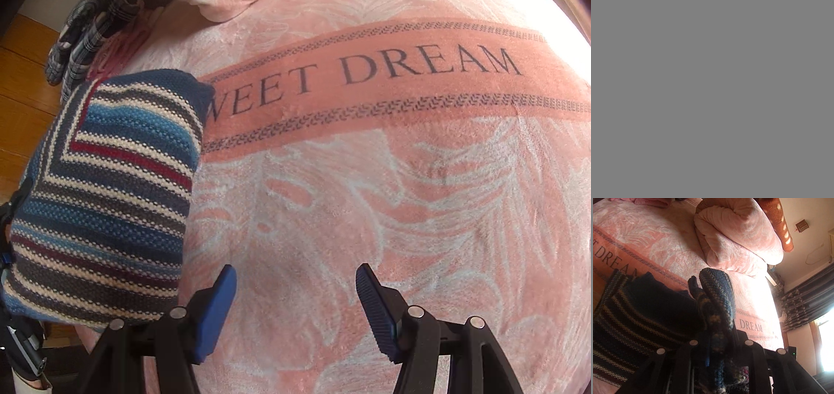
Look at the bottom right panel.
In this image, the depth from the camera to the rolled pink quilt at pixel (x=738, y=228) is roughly 0.34 m.
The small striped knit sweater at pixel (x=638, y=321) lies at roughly 0.18 m from the camera.
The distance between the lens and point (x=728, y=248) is 0.43 m.
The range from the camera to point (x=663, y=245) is 0.33 m.
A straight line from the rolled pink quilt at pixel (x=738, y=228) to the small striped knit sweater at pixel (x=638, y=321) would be 0.42 m long.
